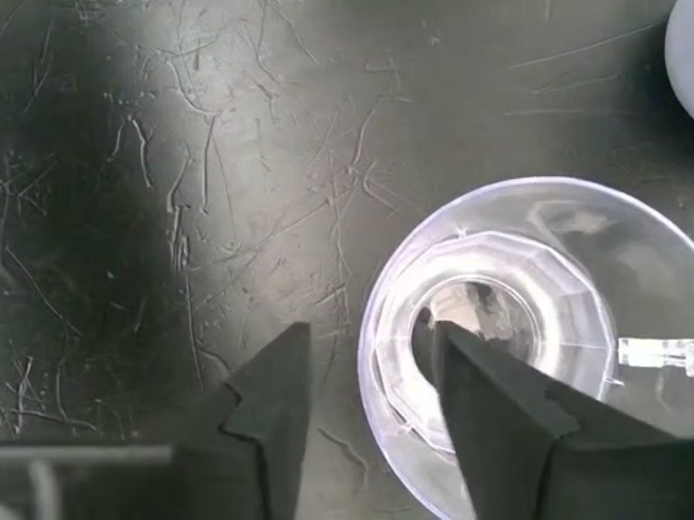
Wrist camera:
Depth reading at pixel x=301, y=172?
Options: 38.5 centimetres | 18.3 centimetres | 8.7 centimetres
18.3 centimetres

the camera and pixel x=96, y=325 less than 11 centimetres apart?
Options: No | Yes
No

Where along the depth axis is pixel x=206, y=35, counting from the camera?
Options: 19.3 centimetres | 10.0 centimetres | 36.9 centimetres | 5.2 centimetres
19.3 centimetres

